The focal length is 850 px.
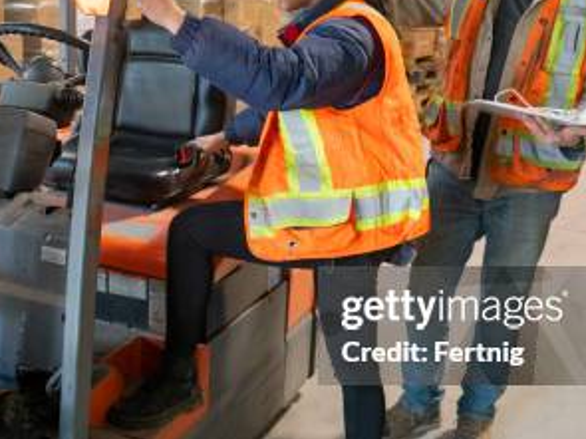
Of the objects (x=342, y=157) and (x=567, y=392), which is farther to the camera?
(x=567, y=392)

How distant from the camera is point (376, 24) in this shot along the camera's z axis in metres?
2.06

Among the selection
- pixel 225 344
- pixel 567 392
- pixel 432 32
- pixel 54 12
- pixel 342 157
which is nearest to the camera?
pixel 342 157

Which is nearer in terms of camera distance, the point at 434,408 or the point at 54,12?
the point at 434,408

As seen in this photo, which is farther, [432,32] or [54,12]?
[432,32]

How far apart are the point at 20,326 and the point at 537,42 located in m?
1.85

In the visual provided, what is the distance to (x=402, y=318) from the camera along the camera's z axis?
4.24m

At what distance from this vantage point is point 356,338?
97.3 inches

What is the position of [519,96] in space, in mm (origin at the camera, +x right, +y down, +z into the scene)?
(714, -393, 2776)

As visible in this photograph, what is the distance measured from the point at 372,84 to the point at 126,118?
1.45 m

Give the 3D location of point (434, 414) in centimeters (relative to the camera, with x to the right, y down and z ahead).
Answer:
(54, 75, 339)

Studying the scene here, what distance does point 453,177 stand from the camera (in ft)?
9.90

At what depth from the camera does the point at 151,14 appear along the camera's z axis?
5.81 ft

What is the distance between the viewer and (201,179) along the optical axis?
2.96m

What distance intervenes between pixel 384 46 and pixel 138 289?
101cm

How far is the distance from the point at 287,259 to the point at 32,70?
1.56 m

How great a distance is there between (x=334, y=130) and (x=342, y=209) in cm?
20

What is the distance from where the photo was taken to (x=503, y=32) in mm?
2874

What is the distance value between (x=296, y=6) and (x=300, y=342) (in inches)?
56.6

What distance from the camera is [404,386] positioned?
3.36 m

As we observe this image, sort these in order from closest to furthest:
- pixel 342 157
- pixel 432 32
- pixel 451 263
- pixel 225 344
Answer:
pixel 342 157 < pixel 225 344 < pixel 451 263 < pixel 432 32

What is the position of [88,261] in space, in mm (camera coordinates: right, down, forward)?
(-445, 91, 1818)

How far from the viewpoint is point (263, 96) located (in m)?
1.85
